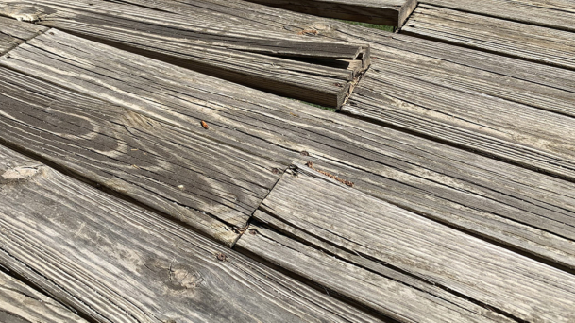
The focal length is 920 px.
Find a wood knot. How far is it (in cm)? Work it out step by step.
Pixel: (21, 172)
Opposite edges: (1, 176), (41, 168)
Span in pixels = √((41 - 1)² + (176 - 168)²) = 41 px
Actual span ≈ 6.2 cm
Distance = focal length · actual span / span in pixels = 920 · 6.2 / 41 = 139.1 cm
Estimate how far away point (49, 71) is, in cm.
163.9
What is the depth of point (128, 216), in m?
1.358
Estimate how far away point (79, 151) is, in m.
1.461
